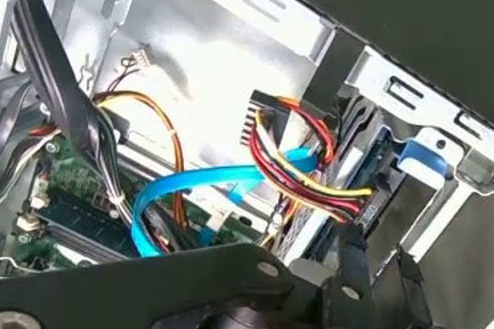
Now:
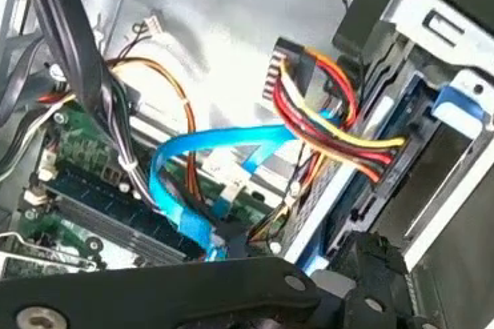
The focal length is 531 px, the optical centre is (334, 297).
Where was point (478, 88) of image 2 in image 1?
[441, 143]
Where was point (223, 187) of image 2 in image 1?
[209, 215]
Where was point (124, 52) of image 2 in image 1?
[113, 85]
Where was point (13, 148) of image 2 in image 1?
[7, 175]
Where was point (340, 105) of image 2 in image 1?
[317, 144]
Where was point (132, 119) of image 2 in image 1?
[121, 148]
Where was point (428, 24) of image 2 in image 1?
[389, 89]
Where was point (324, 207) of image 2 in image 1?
[299, 248]
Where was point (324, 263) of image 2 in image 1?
hidden
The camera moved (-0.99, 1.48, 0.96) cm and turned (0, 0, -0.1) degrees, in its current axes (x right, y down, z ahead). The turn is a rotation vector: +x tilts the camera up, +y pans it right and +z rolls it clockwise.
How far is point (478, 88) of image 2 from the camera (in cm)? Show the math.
Same point in image 1: (441, 143)
Lens distortion: small
Corrected for the turn = (441, 143) rotated by (0, 0, 0.1) degrees = (441, 143)
Parallax in y = 143 - 88 = 55 px
Pixels from centre = 143 - 297 = -154 px
Depth = (focal length * move down - pixels from centre * move ahead) / parallax = (531 * 1.48 - (-154) * 0.96) / 55 = (785.88 - (-147.84)) / 55 = 933.72 / 55 = 17.0 cm
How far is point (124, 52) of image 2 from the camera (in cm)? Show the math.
Same point in image 1: (113, 85)
Lens distortion: small
Corrected for the turn = (113, 85) rotated by (0, 0, 0.1) degrees = (113, 85)
Parallax in y = 85 - 52 = 33 px
Pixels from centre = 85 - 297 = -212 px
Depth = (focal length * move down - pixels from centre * move ahead) / parallax = (531 * 1.48 - (-212) * 0.96) / 33 = (785.88 - (-203.52)) / 33 = 989.4 / 33 = 30.0 cm
